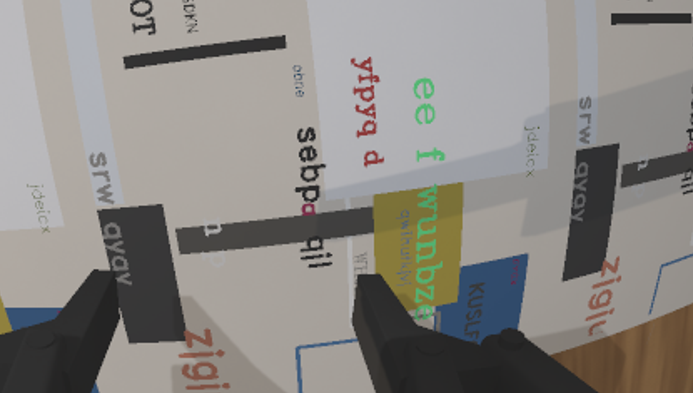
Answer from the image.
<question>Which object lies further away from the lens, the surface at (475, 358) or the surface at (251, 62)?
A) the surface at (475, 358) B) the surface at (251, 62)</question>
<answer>B</answer>
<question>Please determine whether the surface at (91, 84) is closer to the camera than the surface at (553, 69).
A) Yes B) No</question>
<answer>A</answer>
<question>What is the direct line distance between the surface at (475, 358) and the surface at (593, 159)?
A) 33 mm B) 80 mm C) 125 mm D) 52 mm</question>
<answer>B</answer>
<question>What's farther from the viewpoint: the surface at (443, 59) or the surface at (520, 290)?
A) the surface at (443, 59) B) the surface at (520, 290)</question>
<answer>B</answer>
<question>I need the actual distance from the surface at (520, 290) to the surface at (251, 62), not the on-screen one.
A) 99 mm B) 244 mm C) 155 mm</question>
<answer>A</answer>
